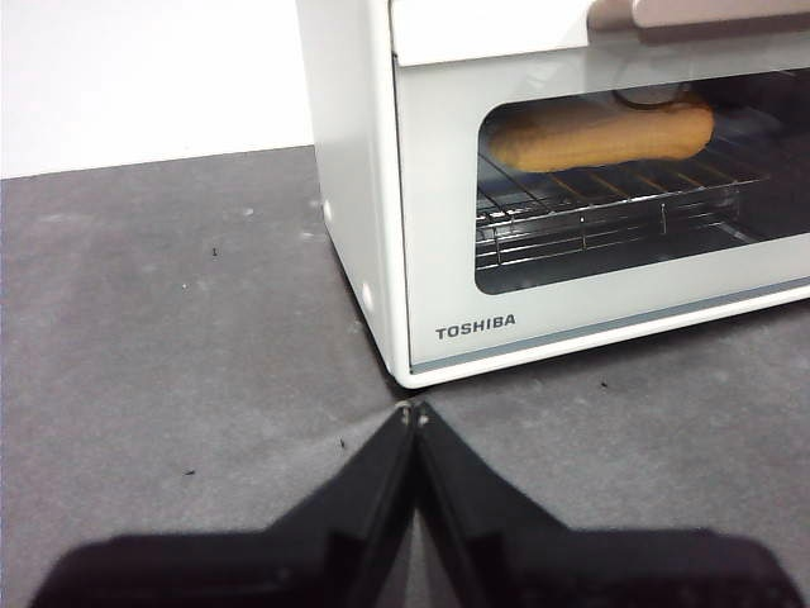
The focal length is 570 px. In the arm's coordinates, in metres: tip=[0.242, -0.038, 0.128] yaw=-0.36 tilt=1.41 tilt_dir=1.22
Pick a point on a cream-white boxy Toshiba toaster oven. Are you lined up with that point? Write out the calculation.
Cream-white boxy Toshiba toaster oven: pixel (368, 190)
Spot straight below the gripper: below the picture
Offset right in the picture ≈ -0.020 m
Offset up in the picture ≈ 0.139 m
Picture right, in the arm's axes = (cos(yaw), sin(yaw)) = (cos(-0.36), sin(-0.36)) = (0.936, -0.352)
Picture up, in the arm's axes = (-sin(yaw), cos(yaw)) = (0.352, 0.936)
Move = offset right × picture right + offset up × picture up = -0.020 × (0.936, -0.352) + 0.139 × (0.352, 0.936) = (0.030, 0.137) m
New position = tip + move = (0.242, -0.038) + (0.030, 0.137) = (0.272, 0.099) m
Length of the move = √(0.030² + 0.137²) = 0.140 m
Lined up (within 0.02 m)? 0.140 ≥ 0.02, so no
